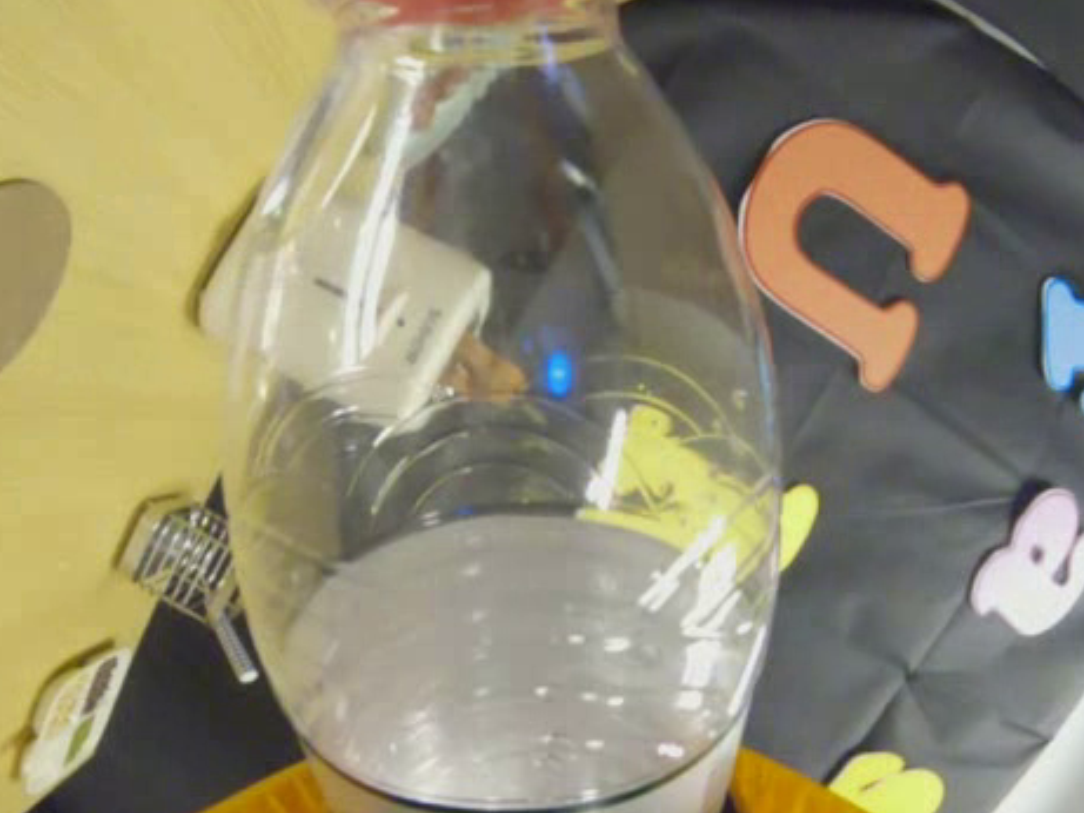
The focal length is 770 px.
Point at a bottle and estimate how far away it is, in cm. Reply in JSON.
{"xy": [504, 475], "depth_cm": 7.5}
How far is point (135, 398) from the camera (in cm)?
51.5
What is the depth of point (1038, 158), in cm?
92.9
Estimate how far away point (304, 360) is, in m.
0.077
